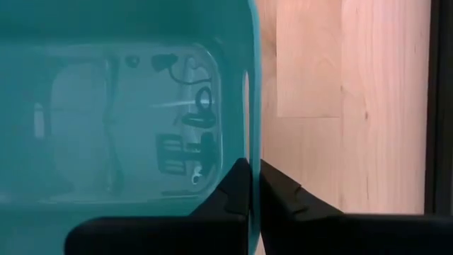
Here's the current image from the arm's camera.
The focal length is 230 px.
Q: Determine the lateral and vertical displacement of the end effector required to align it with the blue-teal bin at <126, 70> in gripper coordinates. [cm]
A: Left by 8.0 cm, up by 3.8 cm
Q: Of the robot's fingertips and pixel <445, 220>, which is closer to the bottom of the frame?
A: Pixel <445, 220>
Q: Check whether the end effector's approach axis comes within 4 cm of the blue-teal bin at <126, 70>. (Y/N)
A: N
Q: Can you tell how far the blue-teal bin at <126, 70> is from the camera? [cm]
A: About 15.7 cm
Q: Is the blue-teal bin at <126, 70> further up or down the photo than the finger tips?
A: Up
